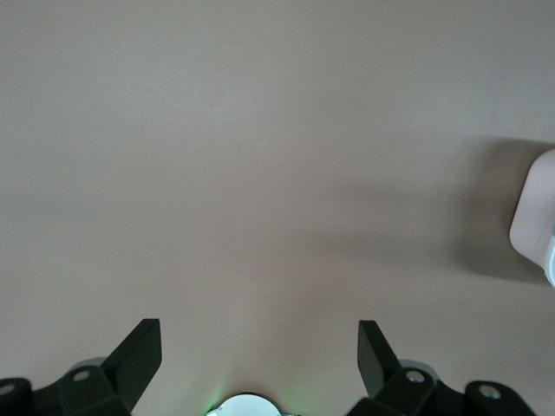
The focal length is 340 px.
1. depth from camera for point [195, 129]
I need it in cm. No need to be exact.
60
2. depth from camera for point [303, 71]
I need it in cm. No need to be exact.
58
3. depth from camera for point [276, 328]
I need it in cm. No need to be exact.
68
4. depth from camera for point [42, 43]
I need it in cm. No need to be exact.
58
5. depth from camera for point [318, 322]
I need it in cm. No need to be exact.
68
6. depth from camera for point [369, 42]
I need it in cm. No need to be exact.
56
